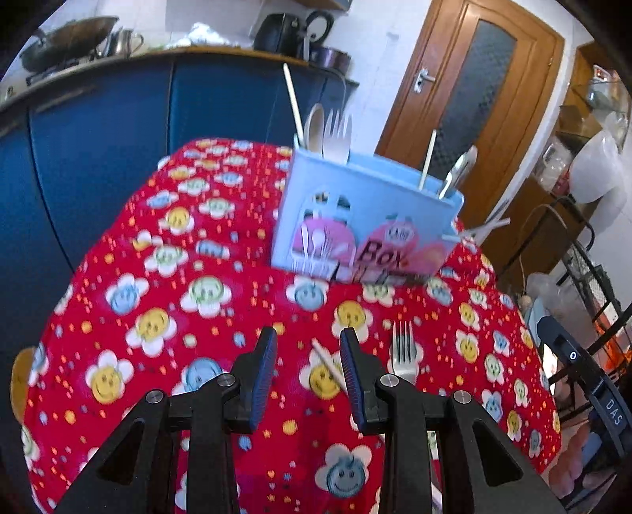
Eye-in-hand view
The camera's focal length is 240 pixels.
[INFO] the pale fork at (337, 132) distance from lens (centimetres): 19
[INFO] the wooden door at (474, 99) depth from viewpoint (centimetres): 90
[INFO] far object pixel (396, 286) vs the wooden spoon at (315, 130): pixel (396, 286)
[INFO] camera range to the light blue utensil box at (367, 221) (centimetres): 19
[INFO] pixel (456, 154) vs the metal fork at (403, 352) nearer camera: metal fork at (403, 352)
[INFO] nearer the camera, the chopstick at (330, 365) or pixel (380, 421): pixel (380, 421)
[INFO] estimated depth of pixel (216, 121) (centimetres): 62
